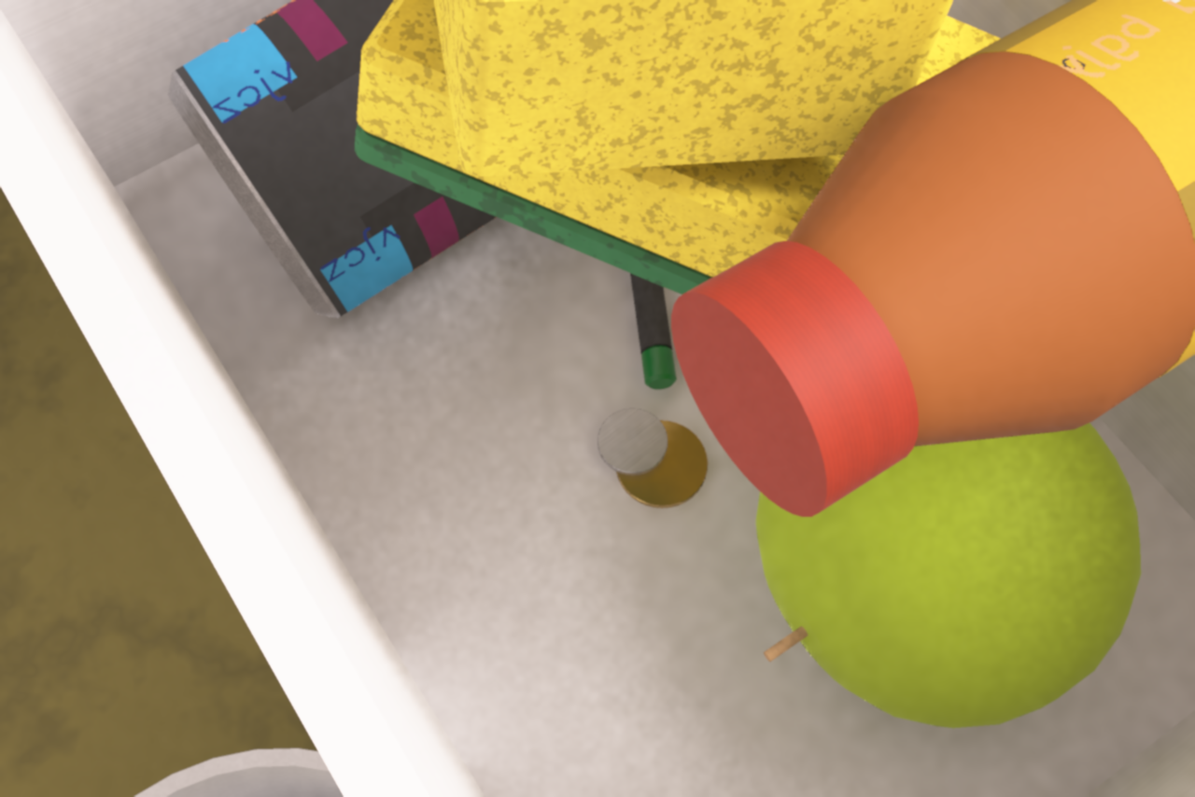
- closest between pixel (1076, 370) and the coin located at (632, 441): pixel (1076, 370)
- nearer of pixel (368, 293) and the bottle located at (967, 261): the bottle located at (967, 261)
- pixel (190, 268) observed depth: 36 cm
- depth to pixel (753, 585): 32 cm
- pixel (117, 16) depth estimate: 32 cm
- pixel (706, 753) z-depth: 30 cm
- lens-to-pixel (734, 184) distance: 18 cm
